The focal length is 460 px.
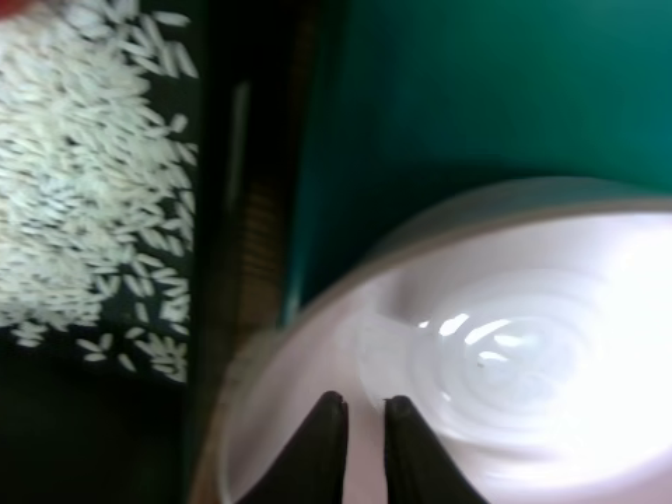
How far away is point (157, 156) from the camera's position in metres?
0.110

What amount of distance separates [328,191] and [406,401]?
0.050 m

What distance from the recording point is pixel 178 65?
0.100 meters

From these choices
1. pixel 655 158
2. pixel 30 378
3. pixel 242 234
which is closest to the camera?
pixel 655 158

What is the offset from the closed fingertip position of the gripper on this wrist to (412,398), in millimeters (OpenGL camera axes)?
(16, -6, -29)

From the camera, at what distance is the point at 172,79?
0.332ft

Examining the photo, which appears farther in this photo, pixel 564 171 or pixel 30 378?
pixel 30 378

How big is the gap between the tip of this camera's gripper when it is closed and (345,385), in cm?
3.1

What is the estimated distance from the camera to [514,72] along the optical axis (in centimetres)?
9.0

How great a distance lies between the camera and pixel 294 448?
69 millimetres

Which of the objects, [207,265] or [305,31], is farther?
[207,265]

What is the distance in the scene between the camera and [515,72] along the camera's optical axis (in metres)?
0.089

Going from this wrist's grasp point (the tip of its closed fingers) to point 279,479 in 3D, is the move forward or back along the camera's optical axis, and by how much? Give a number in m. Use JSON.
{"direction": "back", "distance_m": 0.035}

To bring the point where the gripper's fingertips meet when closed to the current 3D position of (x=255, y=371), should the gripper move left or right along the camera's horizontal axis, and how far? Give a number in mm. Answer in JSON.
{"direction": "left", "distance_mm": 28}

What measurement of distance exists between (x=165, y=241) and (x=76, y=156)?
0.029 metres

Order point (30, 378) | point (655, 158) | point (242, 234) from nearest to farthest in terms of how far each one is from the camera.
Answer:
point (655, 158)
point (242, 234)
point (30, 378)

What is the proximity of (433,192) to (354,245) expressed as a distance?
0.076 feet

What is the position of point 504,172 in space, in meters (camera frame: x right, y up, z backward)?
(0.038, 0.018, -0.099)

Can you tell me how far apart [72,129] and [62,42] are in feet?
0.062

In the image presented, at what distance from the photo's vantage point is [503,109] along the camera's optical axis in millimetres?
93

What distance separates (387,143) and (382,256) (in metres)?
0.026

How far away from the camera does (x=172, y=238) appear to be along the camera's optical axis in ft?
0.395

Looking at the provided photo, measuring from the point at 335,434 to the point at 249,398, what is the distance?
0.063 meters

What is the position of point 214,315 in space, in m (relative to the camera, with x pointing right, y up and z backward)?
(-0.033, -0.018, -0.128)

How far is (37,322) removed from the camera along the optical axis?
0.467 feet

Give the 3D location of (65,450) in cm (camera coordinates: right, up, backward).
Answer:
(-7.6, -5.5, -13.1)
